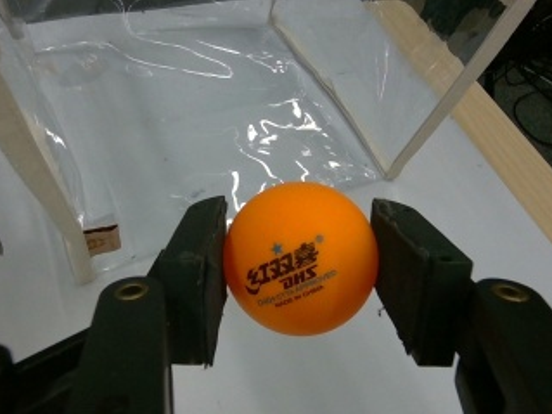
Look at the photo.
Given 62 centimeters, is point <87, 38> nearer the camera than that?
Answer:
yes
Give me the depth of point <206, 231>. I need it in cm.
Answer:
Estimated at 8.0 centimeters.
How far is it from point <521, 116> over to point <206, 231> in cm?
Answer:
Looks like 168.3 centimeters.
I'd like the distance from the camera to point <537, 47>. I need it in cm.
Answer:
Depth: 156.7 centimeters.
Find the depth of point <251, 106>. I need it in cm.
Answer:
Its depth is about 32.5 centimeters.
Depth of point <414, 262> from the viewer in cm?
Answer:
That's 7.3 centimeters.
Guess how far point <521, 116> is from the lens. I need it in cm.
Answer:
The camera is 143.1 centimeters from point <521, 116>.
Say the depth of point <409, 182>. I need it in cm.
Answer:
That's 32.4 centimeters.
